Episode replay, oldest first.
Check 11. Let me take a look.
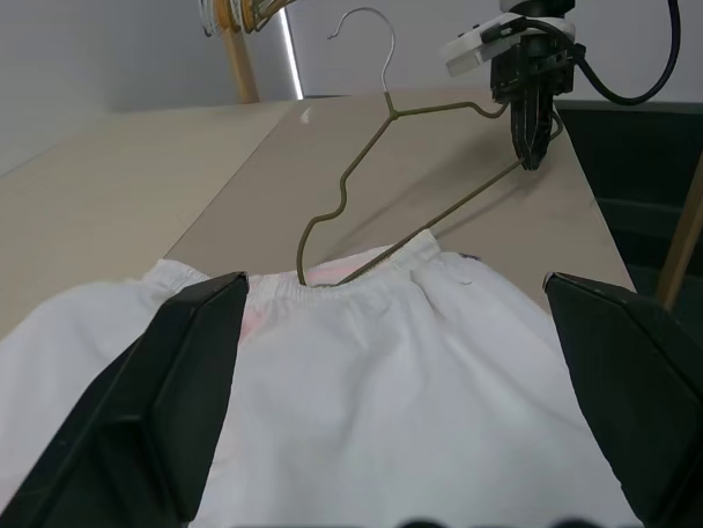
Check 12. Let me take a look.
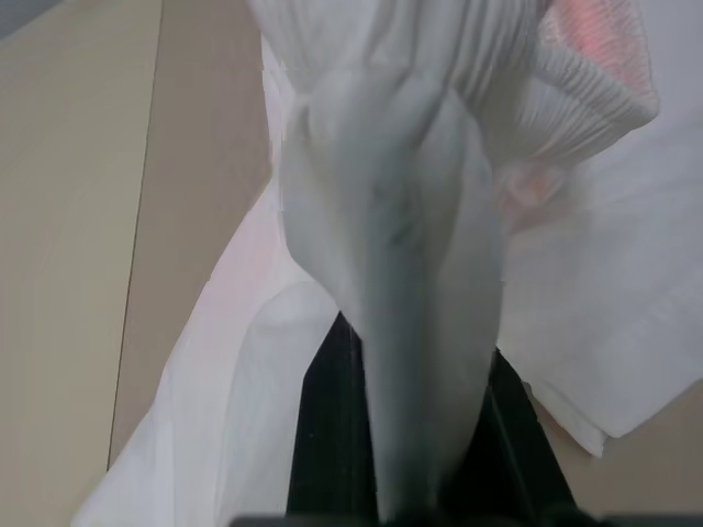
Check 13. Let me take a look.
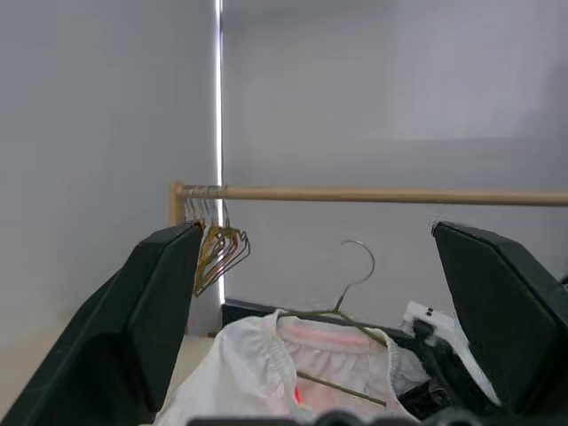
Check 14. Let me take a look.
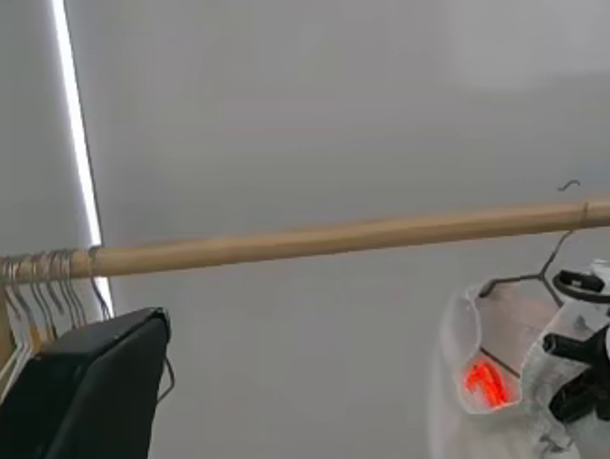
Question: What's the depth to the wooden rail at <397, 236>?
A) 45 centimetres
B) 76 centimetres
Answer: B

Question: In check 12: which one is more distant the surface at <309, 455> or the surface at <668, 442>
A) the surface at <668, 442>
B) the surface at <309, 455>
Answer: A

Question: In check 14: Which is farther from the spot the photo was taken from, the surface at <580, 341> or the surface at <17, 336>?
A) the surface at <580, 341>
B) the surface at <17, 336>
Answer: B

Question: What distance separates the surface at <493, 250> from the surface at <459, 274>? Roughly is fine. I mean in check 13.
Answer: 2 centimetres.

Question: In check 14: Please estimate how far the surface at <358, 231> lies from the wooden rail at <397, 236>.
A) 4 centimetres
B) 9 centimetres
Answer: A

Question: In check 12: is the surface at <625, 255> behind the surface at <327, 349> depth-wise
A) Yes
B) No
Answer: A

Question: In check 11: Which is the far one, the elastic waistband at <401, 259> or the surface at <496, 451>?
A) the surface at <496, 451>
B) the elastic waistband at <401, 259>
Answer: B

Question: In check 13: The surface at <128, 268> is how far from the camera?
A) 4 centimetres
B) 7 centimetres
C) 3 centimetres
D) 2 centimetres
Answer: B

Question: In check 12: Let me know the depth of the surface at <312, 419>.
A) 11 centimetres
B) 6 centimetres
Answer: B

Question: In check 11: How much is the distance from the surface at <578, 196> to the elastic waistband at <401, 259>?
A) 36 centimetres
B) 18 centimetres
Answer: B

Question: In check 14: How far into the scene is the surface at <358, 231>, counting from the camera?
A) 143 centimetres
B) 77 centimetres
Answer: B

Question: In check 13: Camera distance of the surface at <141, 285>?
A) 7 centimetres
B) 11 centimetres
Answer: A

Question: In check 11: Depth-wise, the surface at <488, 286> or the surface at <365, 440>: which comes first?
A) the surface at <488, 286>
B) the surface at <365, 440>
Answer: B

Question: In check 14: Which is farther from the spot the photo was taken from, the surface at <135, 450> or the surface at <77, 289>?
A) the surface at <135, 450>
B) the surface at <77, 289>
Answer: B

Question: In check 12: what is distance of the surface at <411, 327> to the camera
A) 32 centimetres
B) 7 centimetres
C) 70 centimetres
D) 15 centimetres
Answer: B

